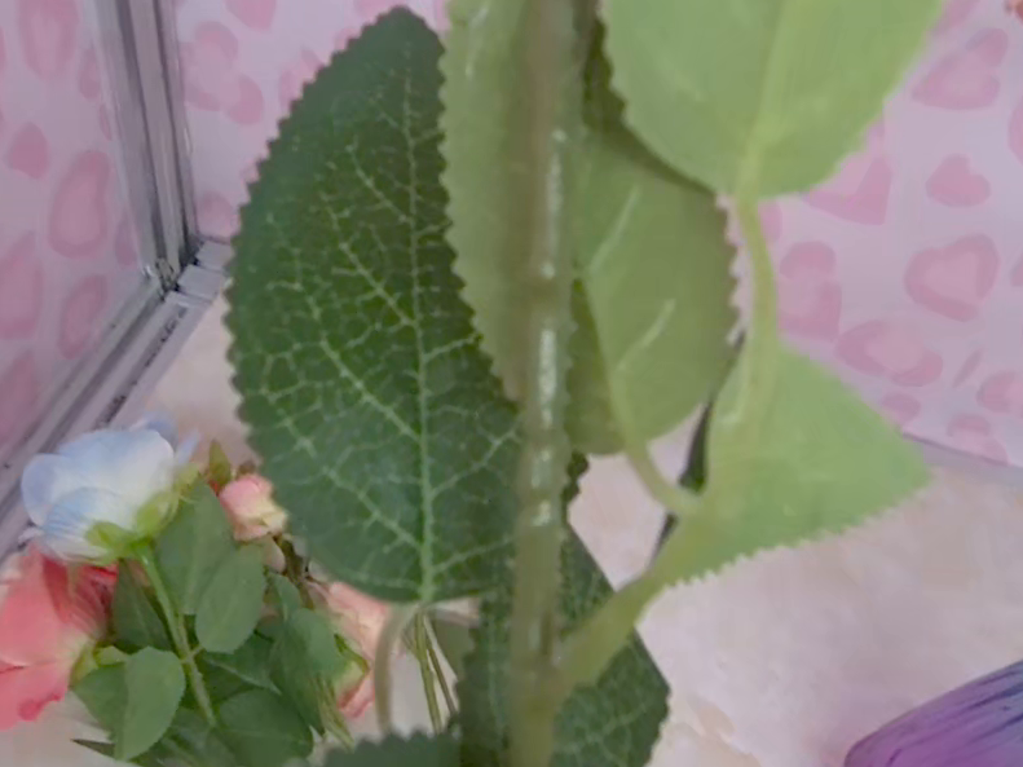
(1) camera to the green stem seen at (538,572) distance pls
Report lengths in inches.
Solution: It's 3.3 in away.
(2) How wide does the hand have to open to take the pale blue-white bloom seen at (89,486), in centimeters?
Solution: I'd say 4.6 cm.
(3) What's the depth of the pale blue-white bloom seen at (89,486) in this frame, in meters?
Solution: Around 0.403 m.
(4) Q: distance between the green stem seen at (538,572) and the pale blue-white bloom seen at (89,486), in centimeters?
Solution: They're about 38.0 cm apart.
